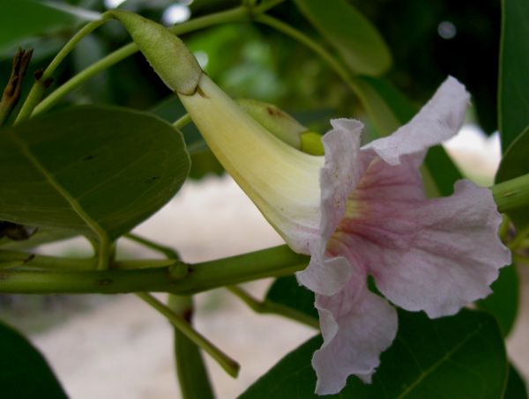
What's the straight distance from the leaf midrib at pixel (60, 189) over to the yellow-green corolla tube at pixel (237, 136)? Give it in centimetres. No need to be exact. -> 3 cm
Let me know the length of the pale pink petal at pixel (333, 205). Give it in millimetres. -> 27 mm
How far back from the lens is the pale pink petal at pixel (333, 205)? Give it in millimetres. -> 173 mm
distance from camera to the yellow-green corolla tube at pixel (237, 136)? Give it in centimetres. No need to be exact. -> 19 cm
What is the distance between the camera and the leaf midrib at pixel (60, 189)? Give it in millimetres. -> 182 mm
